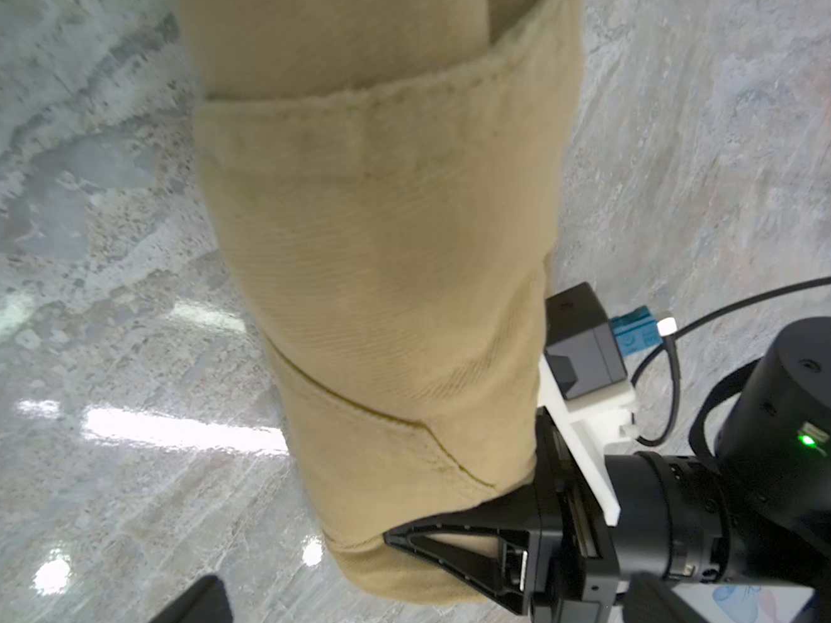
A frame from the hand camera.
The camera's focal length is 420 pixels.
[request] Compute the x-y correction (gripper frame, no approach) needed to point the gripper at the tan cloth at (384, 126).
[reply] left: 0.7 cm; up: 8.7 cm
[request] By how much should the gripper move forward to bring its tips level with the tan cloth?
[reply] roughly 1.0 cm
